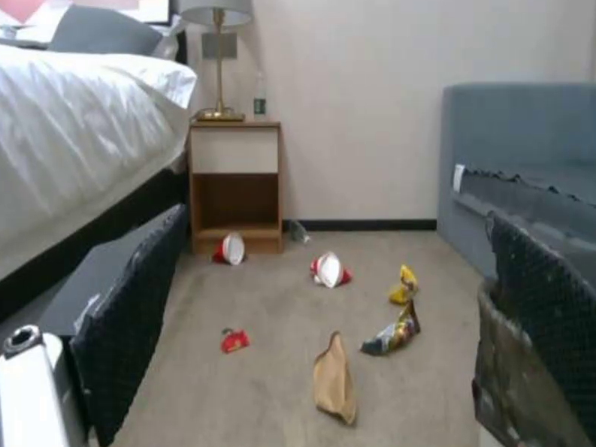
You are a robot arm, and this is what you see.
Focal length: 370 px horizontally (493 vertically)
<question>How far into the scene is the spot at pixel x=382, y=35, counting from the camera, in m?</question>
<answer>about 1.68 metres</answer>
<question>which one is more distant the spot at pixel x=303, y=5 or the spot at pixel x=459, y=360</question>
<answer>the spot at pixel x=303, y=5</answer>
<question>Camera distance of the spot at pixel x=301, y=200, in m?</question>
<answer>about 1.81 metres</answer>
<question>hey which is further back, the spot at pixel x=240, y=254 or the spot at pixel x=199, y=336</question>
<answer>the spot at pixel x=240, y=254</answer>
